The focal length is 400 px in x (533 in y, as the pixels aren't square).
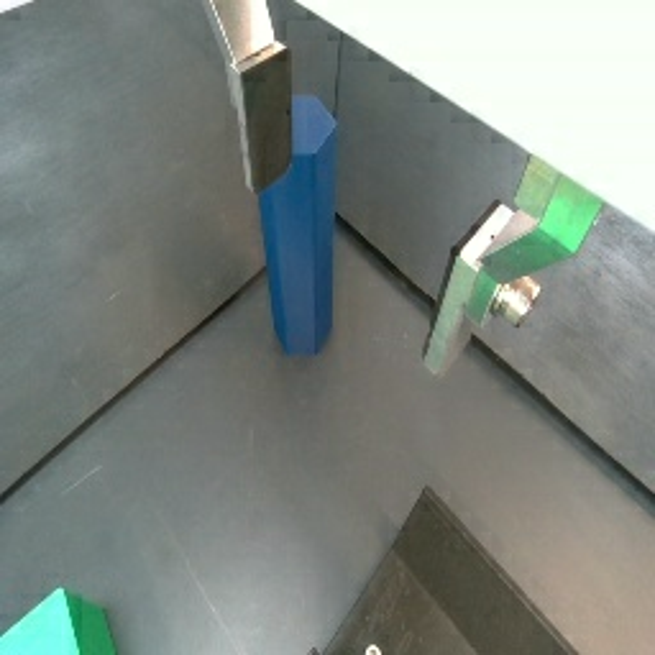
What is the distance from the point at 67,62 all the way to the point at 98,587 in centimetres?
27.7

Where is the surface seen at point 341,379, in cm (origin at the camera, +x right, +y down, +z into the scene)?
(1.8, 3.0, 32.9)

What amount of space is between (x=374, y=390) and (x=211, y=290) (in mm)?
154

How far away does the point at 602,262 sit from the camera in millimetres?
291

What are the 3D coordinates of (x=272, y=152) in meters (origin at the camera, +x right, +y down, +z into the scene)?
(-0.016, -0.045, 0.135)

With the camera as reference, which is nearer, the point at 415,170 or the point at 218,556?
the point at 218,556

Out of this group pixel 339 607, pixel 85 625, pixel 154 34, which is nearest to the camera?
pixel 85 625

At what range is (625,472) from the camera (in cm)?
29.2

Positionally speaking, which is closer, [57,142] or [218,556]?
[218,556]

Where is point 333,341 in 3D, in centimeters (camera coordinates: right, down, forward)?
(1.2, 0.7, 34.7)

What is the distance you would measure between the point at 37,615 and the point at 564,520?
1.068 feet

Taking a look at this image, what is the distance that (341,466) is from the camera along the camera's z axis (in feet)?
0.968

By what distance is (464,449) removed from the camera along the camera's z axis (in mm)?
301

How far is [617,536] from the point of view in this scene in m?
0.272

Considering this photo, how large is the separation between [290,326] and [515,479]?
18.7 cm

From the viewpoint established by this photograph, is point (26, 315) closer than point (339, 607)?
No

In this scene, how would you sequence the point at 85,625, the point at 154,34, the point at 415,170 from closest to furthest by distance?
the point at 85,625
the point at 154,34
the point at 415,170

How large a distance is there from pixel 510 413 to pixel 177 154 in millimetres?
312

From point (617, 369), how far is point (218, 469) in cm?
29.4

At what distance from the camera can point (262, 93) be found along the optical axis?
0.402 feet

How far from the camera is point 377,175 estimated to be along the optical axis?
382 mm

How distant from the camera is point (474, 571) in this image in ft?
0.769

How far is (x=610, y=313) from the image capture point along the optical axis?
0.288 m
